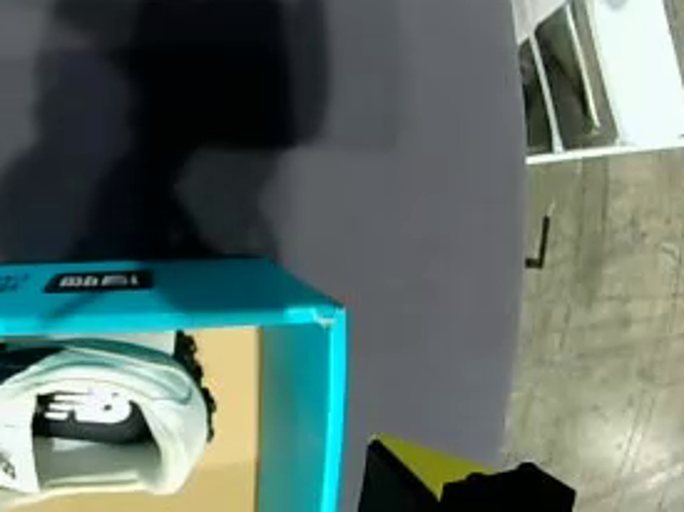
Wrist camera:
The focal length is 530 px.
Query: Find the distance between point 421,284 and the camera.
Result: Looking through the camera, point 421,284 is about 413 mm away.
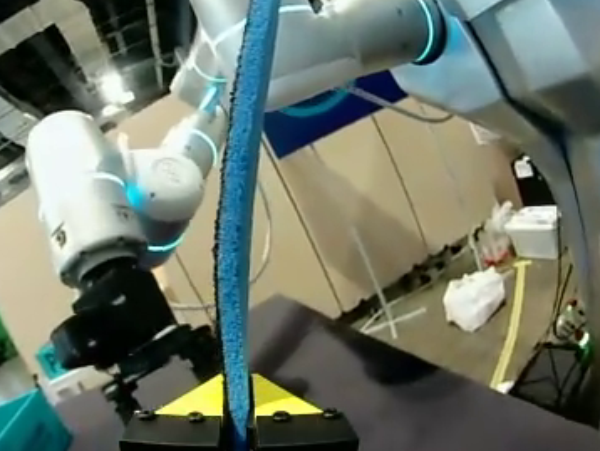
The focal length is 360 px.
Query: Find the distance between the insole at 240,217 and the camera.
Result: Looking through the camera, the insole at 240,217 is about 82 mm away.
